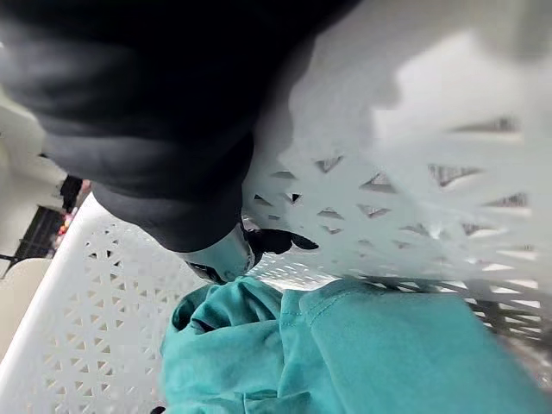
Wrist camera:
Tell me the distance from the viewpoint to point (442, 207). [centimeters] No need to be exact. 6 cm
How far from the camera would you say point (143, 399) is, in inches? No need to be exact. 8 in
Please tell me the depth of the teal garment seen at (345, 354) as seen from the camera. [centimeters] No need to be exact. 10 cm
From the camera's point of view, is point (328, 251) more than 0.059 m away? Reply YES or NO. YES
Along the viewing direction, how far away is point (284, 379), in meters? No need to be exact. 0.12 m
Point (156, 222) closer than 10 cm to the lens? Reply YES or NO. YES
